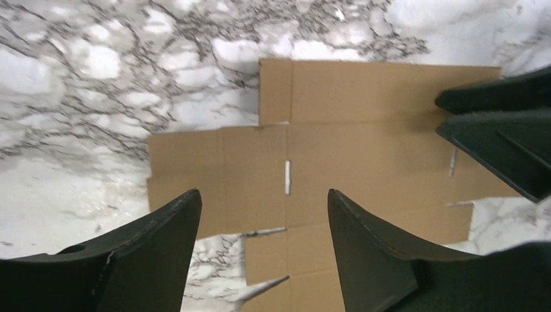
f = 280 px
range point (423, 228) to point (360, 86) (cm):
16.9
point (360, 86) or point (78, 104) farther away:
point (360, 86)
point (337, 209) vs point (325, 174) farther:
point (325, 174)
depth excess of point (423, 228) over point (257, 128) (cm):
7.4
